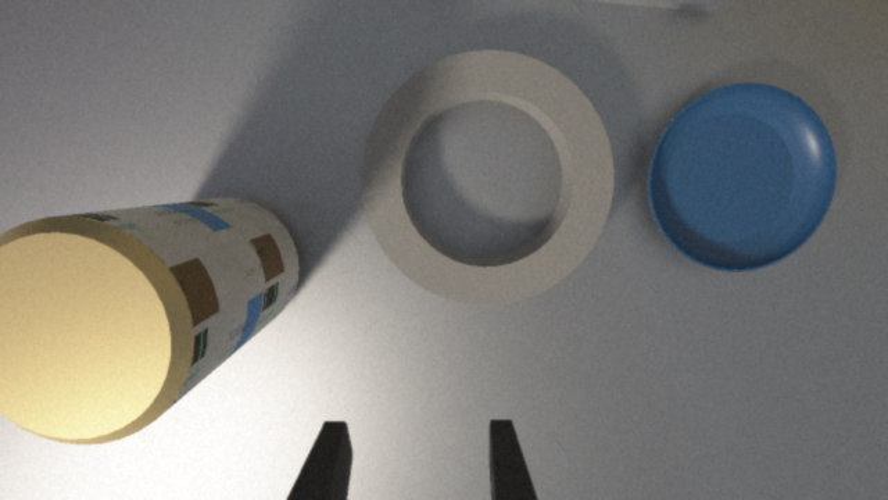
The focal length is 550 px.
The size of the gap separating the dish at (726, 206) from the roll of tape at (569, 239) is 0.019 m.
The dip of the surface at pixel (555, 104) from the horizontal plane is 0°.
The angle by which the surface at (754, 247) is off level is 32°.
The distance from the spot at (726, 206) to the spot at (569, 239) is 0.084 m.
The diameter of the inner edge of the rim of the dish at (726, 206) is 0.084 m.
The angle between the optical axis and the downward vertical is 8°.
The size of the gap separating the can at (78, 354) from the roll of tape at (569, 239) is 0.040 m.
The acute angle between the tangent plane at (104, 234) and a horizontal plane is 45°.
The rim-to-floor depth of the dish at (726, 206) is 0.011 m.
